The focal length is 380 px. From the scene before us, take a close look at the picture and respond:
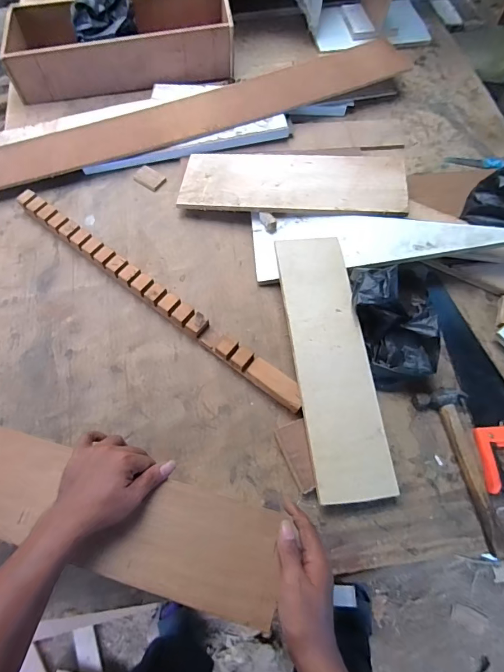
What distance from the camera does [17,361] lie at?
0.664m

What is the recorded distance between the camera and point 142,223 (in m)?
0.809

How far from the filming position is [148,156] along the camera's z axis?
2.809 ft

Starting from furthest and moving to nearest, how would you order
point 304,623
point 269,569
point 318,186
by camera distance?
point 318,186 → point 269,569 → point 304,623

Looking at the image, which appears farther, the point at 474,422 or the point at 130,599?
the point at 474,422

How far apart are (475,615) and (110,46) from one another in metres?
1.916

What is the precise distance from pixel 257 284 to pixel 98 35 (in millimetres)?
754

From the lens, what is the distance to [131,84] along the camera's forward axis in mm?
970

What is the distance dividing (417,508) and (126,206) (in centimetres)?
80.3

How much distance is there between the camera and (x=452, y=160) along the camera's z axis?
92.1 cm

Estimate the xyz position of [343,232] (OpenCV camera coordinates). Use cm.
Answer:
(17.3, -19.8, 75.8)

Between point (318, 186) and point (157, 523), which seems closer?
point (157, 523)

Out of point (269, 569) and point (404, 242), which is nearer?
point (269, 569)

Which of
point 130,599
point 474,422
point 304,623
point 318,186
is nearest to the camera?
point 304,623

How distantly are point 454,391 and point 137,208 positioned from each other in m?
0.721

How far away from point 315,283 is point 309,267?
3.5 cm

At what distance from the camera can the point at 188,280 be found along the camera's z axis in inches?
29.90

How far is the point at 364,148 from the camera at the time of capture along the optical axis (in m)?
0.921

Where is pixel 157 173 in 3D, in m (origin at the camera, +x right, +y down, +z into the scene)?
(-0.220, -0.371, 0.857)

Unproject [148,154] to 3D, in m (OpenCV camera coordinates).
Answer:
(-0.241, -0.416, 0.857)

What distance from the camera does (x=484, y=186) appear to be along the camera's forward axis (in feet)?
2.547

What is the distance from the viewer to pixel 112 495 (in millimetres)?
413

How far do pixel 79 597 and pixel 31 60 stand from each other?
3.679ft
